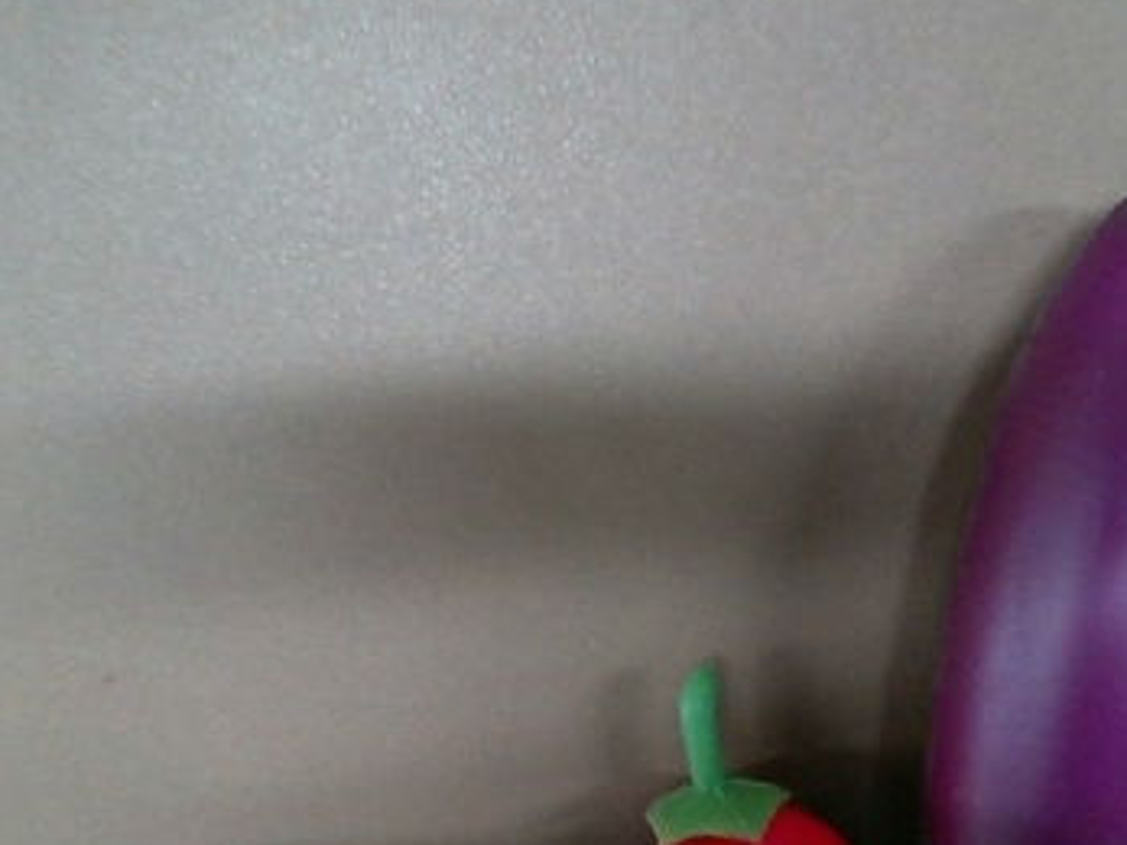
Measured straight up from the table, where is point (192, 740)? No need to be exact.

It's 0.00 m up.

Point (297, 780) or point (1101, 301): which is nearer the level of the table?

Point (297, 780) is lower.

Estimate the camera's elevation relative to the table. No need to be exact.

The camera is at 0.18 m.

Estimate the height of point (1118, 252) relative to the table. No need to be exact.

Its height is 0.02 m.

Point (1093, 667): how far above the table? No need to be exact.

It's 0.03 m up.

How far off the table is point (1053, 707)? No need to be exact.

It's 0.03 m up.

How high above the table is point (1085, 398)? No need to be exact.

It's 0.03 m up.

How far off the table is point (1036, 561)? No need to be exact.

Its height is 0.03 m.

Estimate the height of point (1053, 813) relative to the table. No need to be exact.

It's 0.03 m up.

